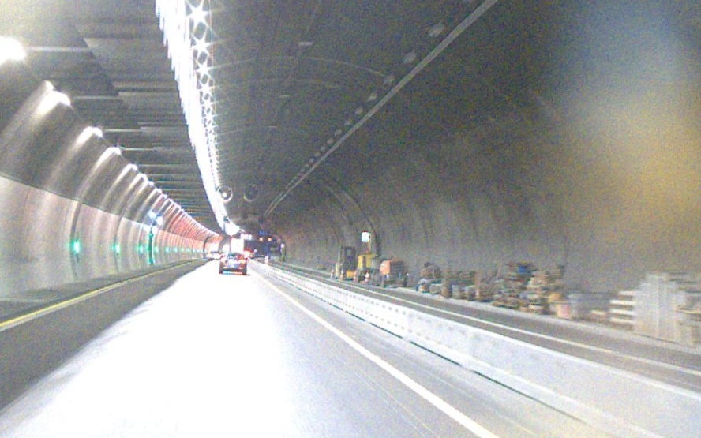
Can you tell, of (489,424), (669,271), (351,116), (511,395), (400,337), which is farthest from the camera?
(351,116)

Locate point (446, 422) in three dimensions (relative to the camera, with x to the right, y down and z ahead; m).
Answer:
(0.87, 1.77, 11.72)

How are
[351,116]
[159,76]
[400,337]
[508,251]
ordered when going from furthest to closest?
[351,116]
[508,251]
[159,76]
[400,337]

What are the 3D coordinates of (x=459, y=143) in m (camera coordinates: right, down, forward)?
(4.06, -2.71, 48.60)

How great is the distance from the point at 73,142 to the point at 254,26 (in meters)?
6.76

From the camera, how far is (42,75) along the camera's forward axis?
28.1 metres

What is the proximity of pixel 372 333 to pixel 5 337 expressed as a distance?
7.89m

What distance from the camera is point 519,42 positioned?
1291 inches

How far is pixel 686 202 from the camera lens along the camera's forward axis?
1197 inches

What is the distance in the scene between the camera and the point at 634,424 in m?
10.8

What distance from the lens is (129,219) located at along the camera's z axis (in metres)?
76.1

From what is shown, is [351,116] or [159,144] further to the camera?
[351,116]

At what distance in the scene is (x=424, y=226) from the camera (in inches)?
2708

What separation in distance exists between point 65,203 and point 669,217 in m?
22.5

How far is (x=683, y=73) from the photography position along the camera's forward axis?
87.0ft

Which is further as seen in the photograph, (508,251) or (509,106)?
(508,251)

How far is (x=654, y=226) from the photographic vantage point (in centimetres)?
3294

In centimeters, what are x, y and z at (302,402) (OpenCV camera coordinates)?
(-49, 178, 1294)

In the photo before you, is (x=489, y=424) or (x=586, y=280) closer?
(x=489, y=424)

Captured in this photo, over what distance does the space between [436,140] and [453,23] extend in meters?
17.5

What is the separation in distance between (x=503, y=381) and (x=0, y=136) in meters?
17.0

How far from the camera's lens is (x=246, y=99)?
56.5 m

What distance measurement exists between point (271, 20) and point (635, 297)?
13.8 meters
